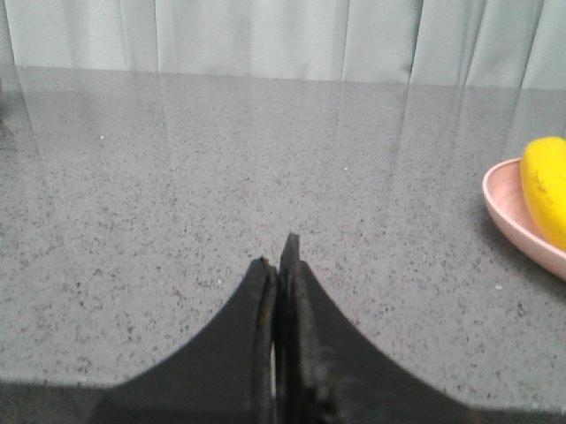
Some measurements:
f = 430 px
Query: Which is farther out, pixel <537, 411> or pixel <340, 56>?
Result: pixel <340, 56>
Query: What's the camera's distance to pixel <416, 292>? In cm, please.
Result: 23.9
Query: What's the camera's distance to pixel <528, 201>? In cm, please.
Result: 29.6
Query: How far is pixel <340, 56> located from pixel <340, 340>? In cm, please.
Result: 70.8
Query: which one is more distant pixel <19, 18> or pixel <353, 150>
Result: pixel <19, 18>
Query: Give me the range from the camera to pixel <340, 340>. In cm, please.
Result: 7.8
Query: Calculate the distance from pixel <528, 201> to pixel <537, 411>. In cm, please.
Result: 15.9
